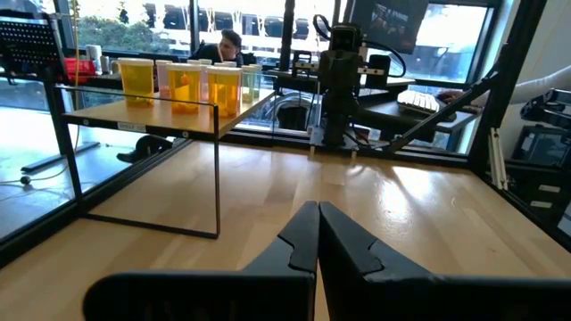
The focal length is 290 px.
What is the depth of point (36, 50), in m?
1.992
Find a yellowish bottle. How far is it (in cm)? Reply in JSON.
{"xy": [183, 71], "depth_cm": 38.6}
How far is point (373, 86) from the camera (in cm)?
56.2
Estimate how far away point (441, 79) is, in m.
2.929
